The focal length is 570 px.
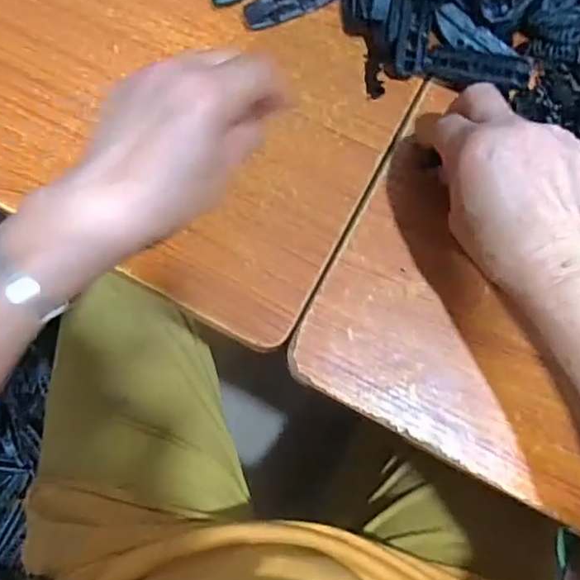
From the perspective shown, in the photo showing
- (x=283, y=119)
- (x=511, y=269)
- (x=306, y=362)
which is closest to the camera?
(x=511, y=269)

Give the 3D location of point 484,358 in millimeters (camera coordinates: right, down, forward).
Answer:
(123, 43, 369)

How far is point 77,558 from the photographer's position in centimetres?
39.9

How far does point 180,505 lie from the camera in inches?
16.92

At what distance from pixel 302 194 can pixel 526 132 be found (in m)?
0.144

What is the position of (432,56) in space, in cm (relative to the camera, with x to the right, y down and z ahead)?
(10.2, -16.8, 40.7)

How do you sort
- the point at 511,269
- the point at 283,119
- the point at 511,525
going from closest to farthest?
1. the point at 511,269
2. the point at 283,119
3. the point at 511,525

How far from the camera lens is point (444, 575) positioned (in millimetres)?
429

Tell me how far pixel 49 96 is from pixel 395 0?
25.5 cm

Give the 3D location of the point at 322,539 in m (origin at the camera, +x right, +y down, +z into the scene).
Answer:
(0.023, 0.181, 0.423)

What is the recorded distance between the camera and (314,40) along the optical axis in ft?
1.359

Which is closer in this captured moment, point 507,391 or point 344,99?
point 507,391

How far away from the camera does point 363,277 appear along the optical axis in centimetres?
37.4

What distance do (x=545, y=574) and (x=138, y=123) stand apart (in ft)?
1.517

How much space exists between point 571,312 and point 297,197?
18.3cm

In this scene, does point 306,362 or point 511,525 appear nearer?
point 306,362

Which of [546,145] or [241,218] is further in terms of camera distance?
[241,218]

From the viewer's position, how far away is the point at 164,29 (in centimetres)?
41.3

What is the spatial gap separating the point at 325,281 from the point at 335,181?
0.071m

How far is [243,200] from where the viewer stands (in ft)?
1.256

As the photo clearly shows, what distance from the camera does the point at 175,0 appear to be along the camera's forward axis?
419 mm

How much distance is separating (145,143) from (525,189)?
0.195 metres

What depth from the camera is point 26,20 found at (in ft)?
1.343
